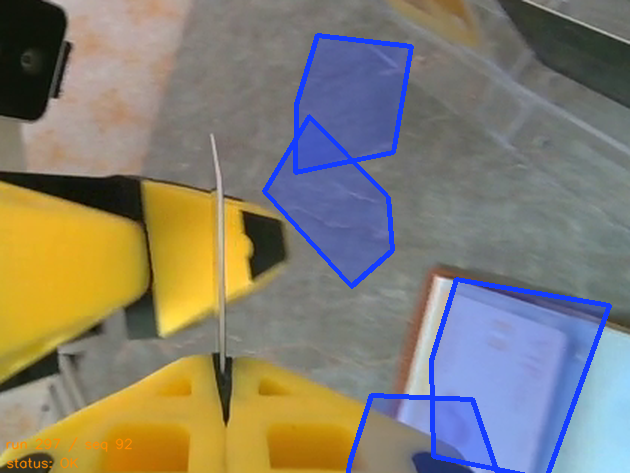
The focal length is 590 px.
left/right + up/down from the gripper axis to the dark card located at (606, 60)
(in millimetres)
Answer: Right 122 millimetres / up 21 millimetres
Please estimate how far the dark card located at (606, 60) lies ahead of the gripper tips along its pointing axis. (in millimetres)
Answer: Approximately 116 millimetres
